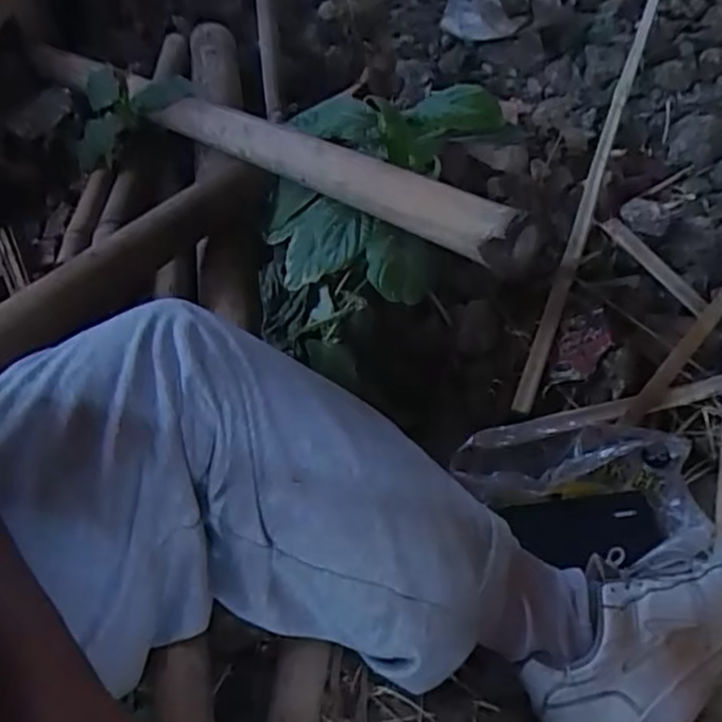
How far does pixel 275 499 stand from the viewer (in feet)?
1.817

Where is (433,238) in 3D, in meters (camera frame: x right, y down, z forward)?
(0.067, -0.113, 0.640)

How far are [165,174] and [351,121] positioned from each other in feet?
0.954

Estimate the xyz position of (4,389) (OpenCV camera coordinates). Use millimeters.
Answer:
(-267, 21, 515)

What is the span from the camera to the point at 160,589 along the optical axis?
51.9 centimetres

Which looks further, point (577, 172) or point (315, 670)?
point (577, 172)

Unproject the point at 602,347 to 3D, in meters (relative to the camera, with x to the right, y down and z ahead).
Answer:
(0.296, -0.017, 0.842)

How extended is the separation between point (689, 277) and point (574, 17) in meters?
0.586

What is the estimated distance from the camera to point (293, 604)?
577mm

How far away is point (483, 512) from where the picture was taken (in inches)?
24.54

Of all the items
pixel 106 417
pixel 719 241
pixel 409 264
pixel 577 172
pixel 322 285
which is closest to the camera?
pixel 106 417

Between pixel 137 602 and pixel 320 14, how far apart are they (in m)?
1.145

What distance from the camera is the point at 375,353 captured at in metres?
0.772

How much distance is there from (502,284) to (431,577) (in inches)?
18.38

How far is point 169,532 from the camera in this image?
518 mm

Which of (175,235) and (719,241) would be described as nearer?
(175,235)

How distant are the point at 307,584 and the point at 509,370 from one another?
1.306 feet

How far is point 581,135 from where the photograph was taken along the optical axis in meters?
1.079

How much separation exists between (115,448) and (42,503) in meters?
0.059

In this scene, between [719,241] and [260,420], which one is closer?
[260,420]

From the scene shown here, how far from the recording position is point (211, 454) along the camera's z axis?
21.58 inches

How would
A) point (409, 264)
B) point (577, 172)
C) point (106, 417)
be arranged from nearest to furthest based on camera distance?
1. point (106, 417)
2. point (409, 264)
3. point (577, 172)

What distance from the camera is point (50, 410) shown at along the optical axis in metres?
0.497
